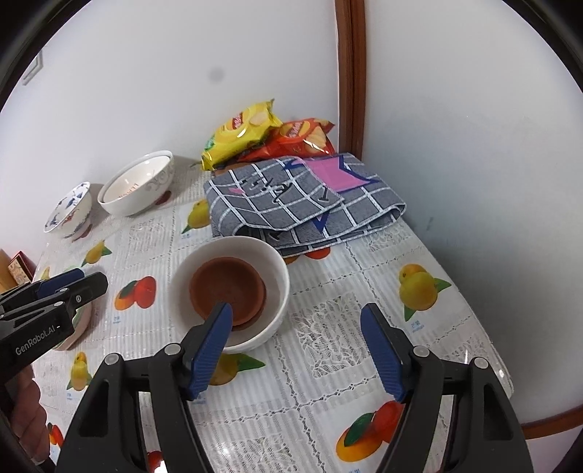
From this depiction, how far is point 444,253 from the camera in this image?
394mm

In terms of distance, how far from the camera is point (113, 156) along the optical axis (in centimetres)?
39.6

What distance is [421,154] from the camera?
0.375m

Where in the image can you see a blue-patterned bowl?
(69, 211)

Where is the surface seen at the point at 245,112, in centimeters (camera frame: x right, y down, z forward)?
(-10.5, -27.7, 39.0)

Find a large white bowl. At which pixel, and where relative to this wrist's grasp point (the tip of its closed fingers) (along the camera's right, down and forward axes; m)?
[137, 193], offset (-0.288, -0.135, 0.193)

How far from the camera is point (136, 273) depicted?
0.281 metres

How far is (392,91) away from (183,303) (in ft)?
1.754

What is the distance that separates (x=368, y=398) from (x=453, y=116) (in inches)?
16.63

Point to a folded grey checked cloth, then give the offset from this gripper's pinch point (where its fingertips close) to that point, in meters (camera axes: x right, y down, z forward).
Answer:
(302,200), offset (0.008, -0.105, 0.190)

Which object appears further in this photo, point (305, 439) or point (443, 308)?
point (443, 308)

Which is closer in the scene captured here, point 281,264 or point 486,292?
point 281,264

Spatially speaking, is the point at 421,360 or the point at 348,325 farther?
the point at 348,325

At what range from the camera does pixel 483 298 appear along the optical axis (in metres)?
0.307

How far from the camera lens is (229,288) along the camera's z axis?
220mm

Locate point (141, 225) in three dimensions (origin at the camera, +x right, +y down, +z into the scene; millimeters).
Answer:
(-290, -43, 349)

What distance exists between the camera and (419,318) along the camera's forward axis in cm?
21.9

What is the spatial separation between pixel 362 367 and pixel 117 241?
446 mm

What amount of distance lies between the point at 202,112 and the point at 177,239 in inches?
12.74

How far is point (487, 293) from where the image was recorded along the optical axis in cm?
29.6
